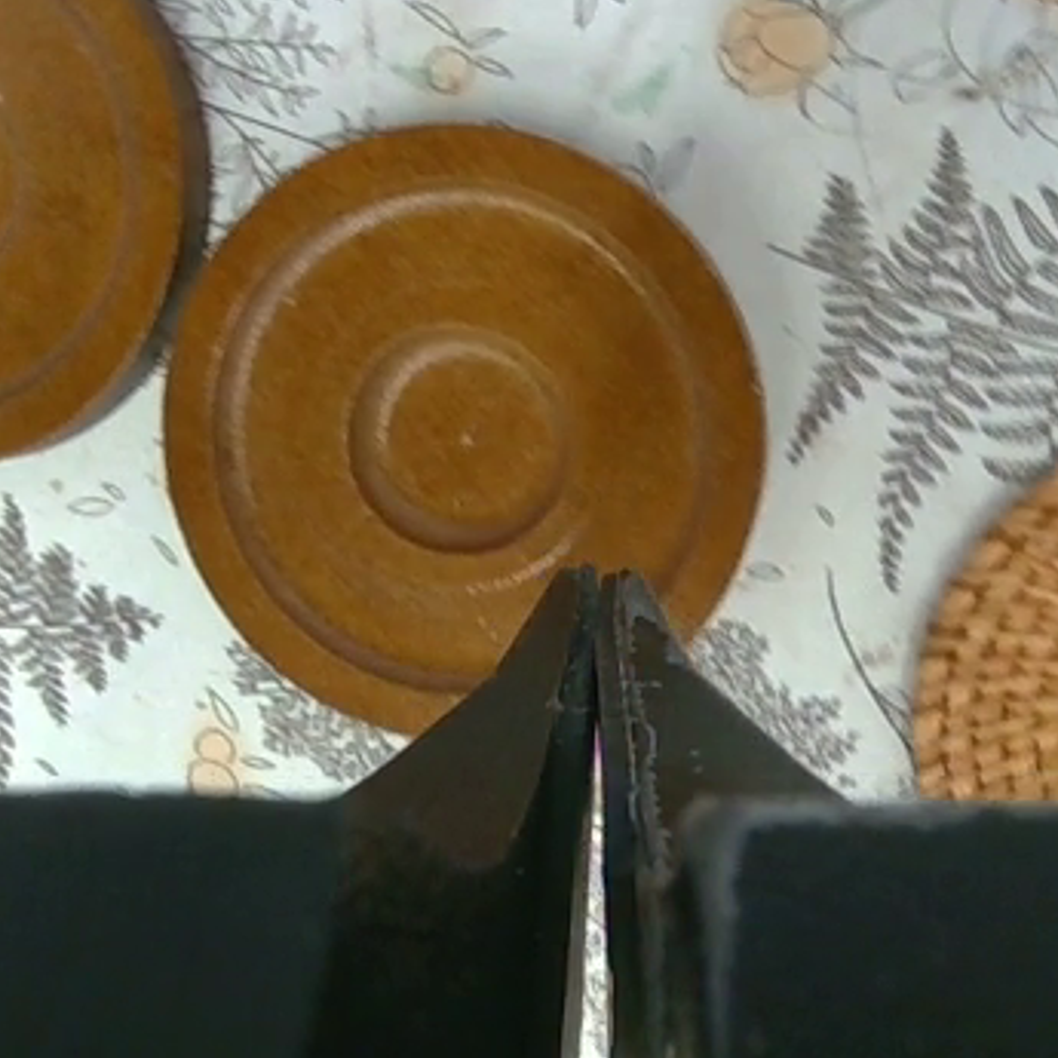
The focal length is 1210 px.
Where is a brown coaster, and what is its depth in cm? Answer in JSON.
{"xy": [461, 378], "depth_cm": 21.3}
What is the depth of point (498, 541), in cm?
21.3
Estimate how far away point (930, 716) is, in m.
0.206
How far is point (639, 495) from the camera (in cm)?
20.6
